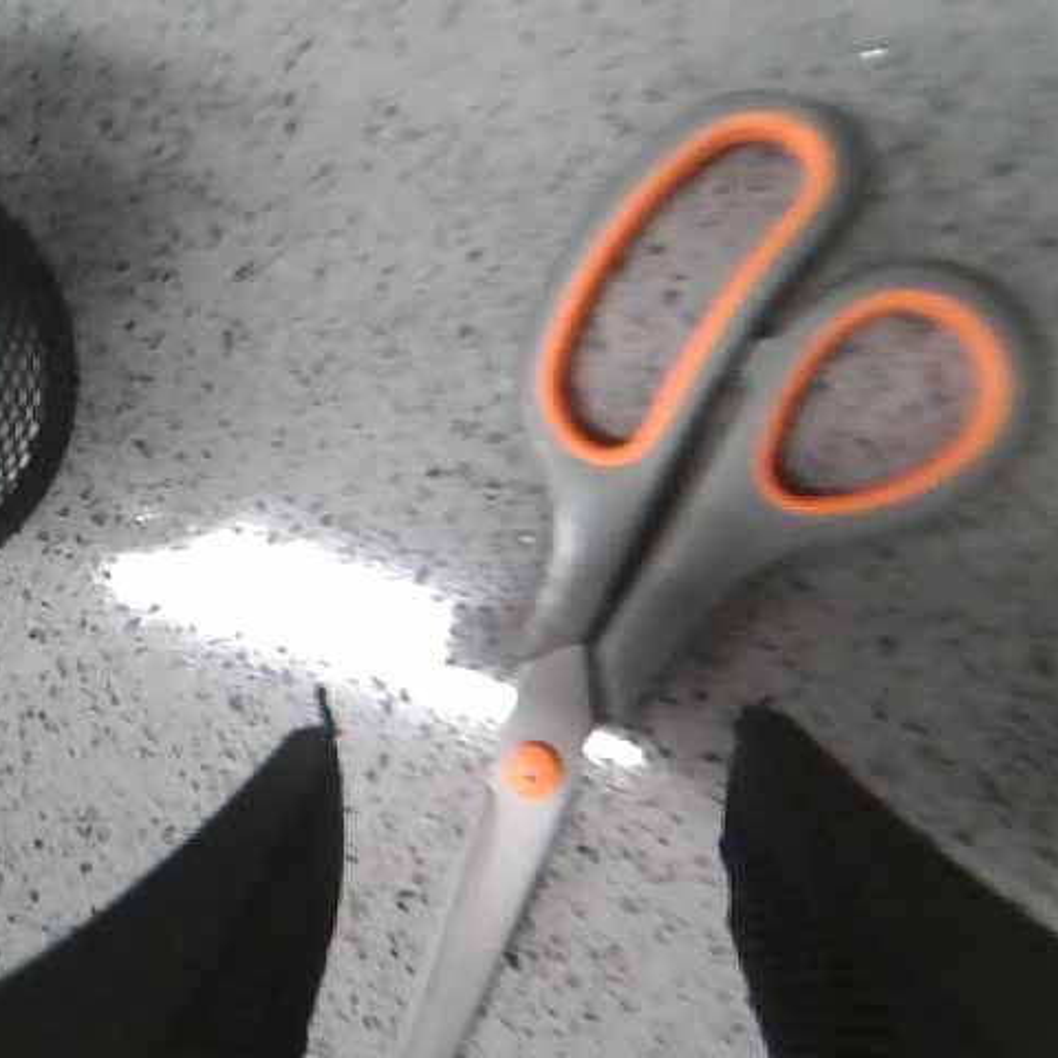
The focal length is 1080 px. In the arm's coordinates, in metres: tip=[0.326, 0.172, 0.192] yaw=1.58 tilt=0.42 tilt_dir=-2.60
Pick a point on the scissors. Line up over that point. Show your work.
Scissors: pixel (655, 538)
Going straight down, the gripper lands at: (634, 689)
Gap right in the picture ≈ 0.004 m
Gap up in the picture ≈ 0.026 m
Picture right, in the arm's axes = (cos(yaw), sin(yaw)) = (cos(1.58), sin(1.58)) = (-0.009, 1.000)
Picture up, in the arm's axes = (-sin(yaw), cos(yaw)) = (-1.000, -0.009)
Move = gap right × picture right + gap up × picture up = 0.004 × (-0.009, 1.000) + 0.026 × (-1.000, -0.009) = (-0.026, 0.004) m
Target = tip + move = (0.326, 0.172) + (-0.026, 0.004) = (0.300, 0.176) m
Length of the move = √((-0.026)² + 0.004²) = 0.026 m
Lined up to begin with (within 0.02 m)? 0.026 ≥ 0.02, so no
